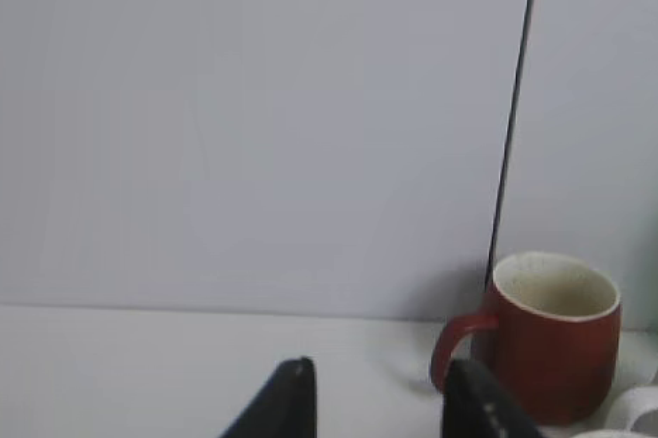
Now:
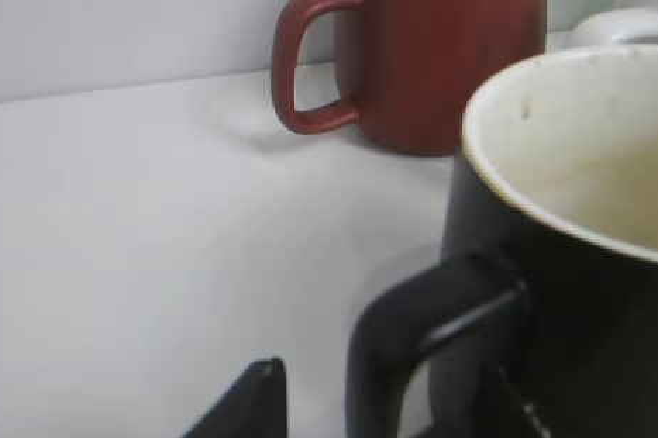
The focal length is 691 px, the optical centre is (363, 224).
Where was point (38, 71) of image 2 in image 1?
[279, 299]
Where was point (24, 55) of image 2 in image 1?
[274, 290]
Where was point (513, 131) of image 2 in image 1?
out of view
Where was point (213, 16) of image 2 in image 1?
[395, 285]
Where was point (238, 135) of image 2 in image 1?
[400, 377]
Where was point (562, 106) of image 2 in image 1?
out of view
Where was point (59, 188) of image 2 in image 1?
hidden
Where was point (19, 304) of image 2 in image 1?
out of view
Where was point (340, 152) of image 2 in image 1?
hidden
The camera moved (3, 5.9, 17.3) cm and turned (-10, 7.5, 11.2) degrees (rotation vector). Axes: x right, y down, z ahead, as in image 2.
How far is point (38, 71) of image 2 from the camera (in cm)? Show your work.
Same point in image 1: (279, 299)
Lens distortion: small
Without the rotation = (279, 299) rotated by (10, -7.5, -11.2) degrees = (191, 203)
Shift in x = 191 − 38 = 153 px
Pixels from centre = 191 − 363 = -172 px
Depth = (focal length × move right − pixels from centre × move ahead) / shift = (691 × 3 − (-172) × 17.3) / 153 = (2073 − (-2975.6)) / 153 = 5048.6 / 153 = 33.0 cm
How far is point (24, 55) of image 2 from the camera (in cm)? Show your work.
Same point in image 1: (274, 290)
Lens distortion: small
Without the rotation = (274, 290) rotated by (10, -7.5, -11.2) degrees = (184, 195)
Shift in x = 184 − 24 = 160 px
Pixels from centre = 184 − 363 = -179 px
Depth = (focal length × move right − pixels from centre × move ahead) / shift = (691 × 3 − (-179) × 17.3) / 160 = (2073 − (-3096.7)) / 160 = 5169.7 / 160 = 32.3 cm
